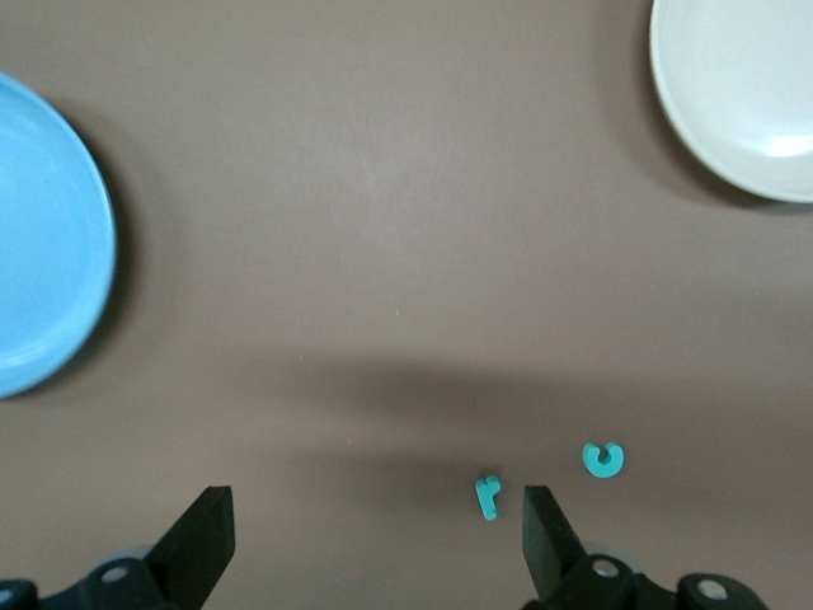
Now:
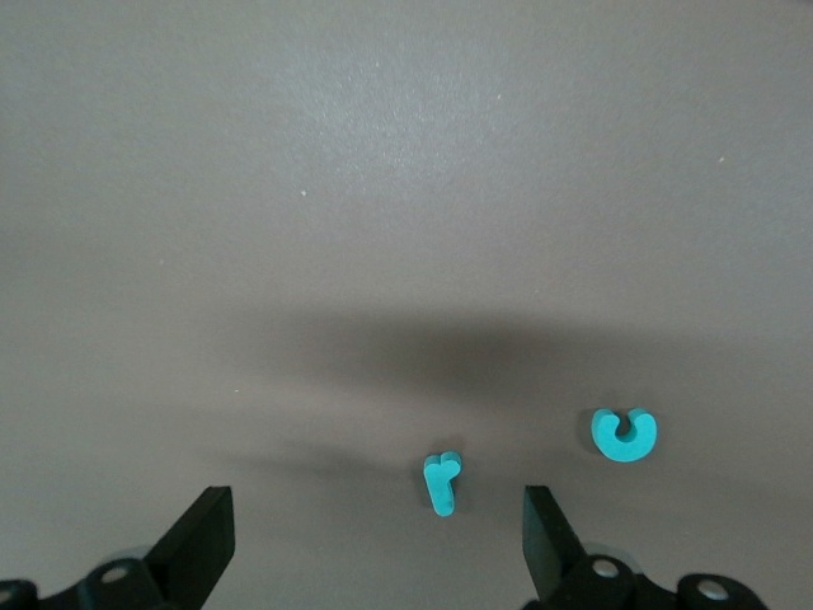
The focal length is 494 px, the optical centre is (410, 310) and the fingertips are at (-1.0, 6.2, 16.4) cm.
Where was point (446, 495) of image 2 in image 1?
[491, 505]
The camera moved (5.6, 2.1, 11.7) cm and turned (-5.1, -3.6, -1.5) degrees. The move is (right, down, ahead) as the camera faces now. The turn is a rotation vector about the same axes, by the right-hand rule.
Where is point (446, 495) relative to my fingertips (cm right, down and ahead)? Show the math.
Same point in image 1: (491, 505)
Lens distortion: small
Corrected for the turn = (491, 505) rotated by (5.1, 3.6, 1.5) degrees = (516, 460)
Disparity in x = 516 - 446 = 70 px
Pixels from centre = 516 - 410 = 106 px
Depth = (focal length * move right - pixels from centre * move ahead) / disparity = (494 * 5.6 - 106 * 11.7) / 70 = (2766.4 - 1240.2) / 70 = 1526.2 / 70 = 21.8 cm
Right of the camera = (x - centre x) * depth / focal length = (446 - 410) * 21.8 / 494 = 1.6 cm
Down from the camera = (y - centre y) * depth / focal length = (495 - 310) * 21.8 / 494 = 8.2 cm
From the fingertips = (right, down, depth) - fingertips = (1.6, 8.2, 21.8) - (-1.0, 6.2, 16.4) = (2.6, 2.0, 5.4) cm
Between the fingers? no
